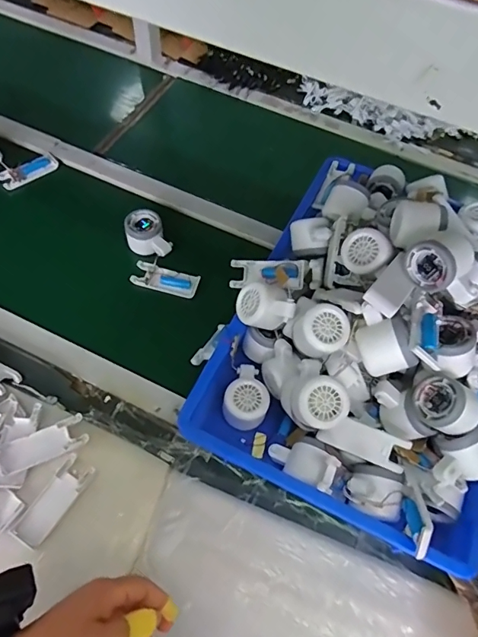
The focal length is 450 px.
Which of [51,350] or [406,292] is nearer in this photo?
[406,292]

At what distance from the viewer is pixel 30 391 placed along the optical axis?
1.997ft

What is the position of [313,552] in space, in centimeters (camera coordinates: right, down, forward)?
(8.8, 27.8, 53.1)

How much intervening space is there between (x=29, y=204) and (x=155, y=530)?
0.61 meters

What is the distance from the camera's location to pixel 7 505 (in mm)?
519

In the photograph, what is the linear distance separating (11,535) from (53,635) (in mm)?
202

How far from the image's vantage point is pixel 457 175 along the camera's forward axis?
0.89 m

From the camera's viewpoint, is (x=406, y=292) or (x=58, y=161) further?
(x=58, y=161)

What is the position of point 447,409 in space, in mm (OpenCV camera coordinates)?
(228, 99, 488)

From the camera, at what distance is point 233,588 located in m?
0.52

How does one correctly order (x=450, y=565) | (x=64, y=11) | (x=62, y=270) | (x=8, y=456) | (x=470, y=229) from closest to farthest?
(x=450, y=565) → (x=8, y=456) → (x=470, y=229) → (x=62, y=270) → (x=64, y=11)

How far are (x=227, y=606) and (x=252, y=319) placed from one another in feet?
1.10

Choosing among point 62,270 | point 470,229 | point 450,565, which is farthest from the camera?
point 62,270

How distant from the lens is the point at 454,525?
1.711 ft

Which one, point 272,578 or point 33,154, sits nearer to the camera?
point 272,578

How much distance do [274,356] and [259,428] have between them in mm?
99

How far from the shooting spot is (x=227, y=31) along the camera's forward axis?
18.8 cm

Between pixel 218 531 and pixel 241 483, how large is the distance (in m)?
0.06

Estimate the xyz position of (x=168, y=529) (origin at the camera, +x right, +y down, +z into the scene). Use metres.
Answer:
(-0.084, 0.251, 0.532)

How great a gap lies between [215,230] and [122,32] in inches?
22.74

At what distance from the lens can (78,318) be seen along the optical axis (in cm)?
78.9

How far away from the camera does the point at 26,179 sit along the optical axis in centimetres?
81.2

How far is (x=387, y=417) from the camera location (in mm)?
556
